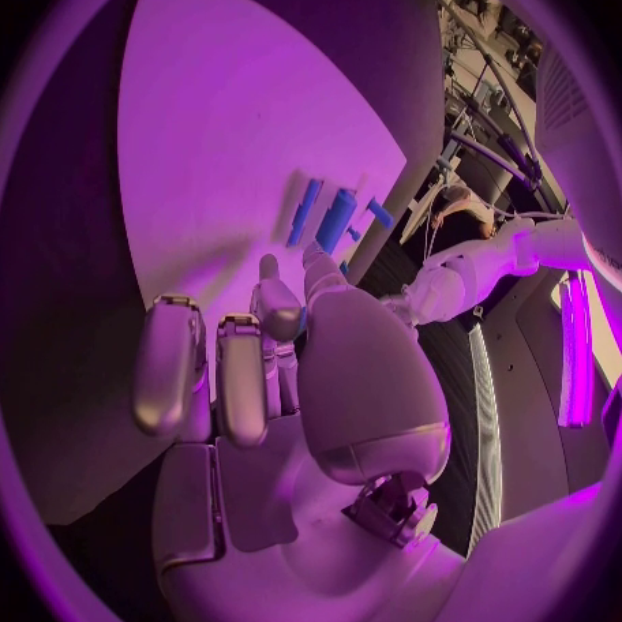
Measured from the camera, the point at (408, 126) sits behind the point at (175, 210) by 0.123 m.
Of the point at (285, 147) and the point at (430, 304), the more remote from the camera is the point at (430, 304).
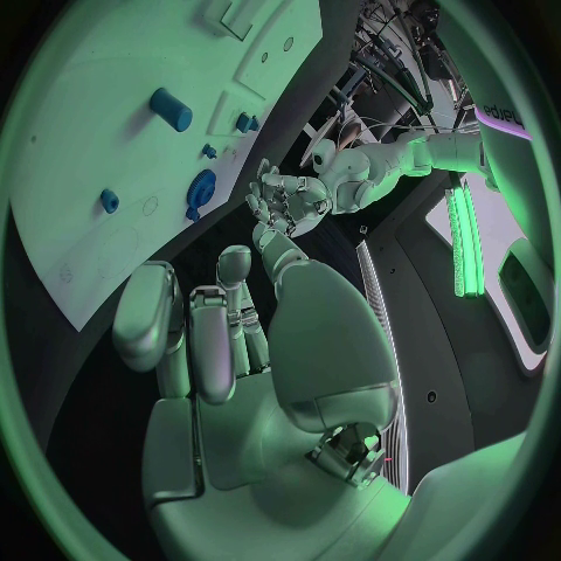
Measured from the camera, the point at (248, 136) sits behind the point at (153, 239) by 0.065 m.
Of the point at (222, 110) and the point at (395, 288), the more remote from the camera is the point at (395, 288).
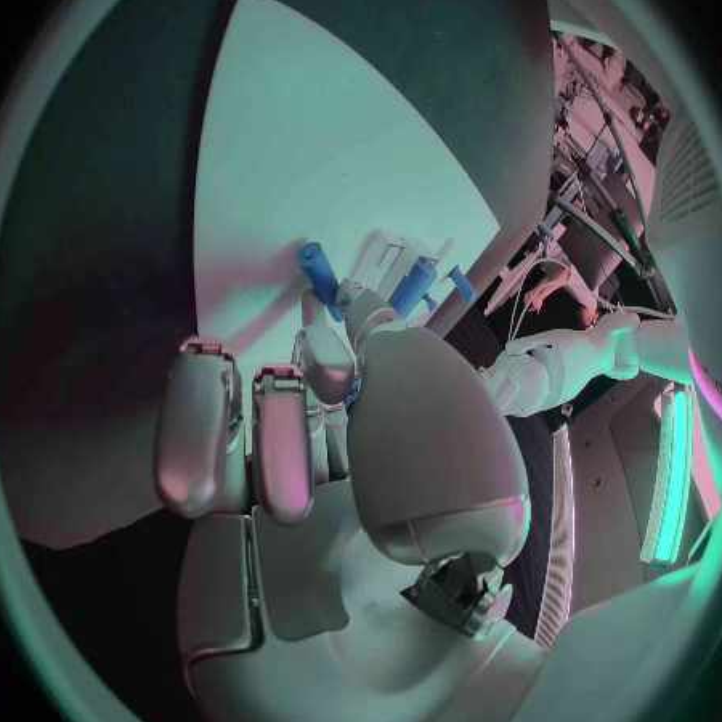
Measured from the camera, the point at (470, 241) sits behind the point at (432, 116) by 0.159 m.
Of the point at (183, 321) and the point at (246, 356), the more remote from the camera is the point at (246, 356).
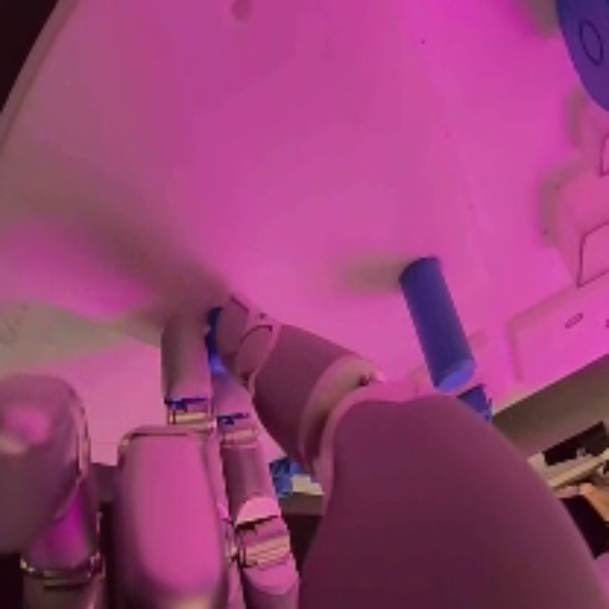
Measured from the camera, the point at (449, 162) sits behind the point at (223, 115) by 0.029 m.
Of the point at (36, 121) and the point at (575, 177), the more remote from the camera is the point at (575, 177).
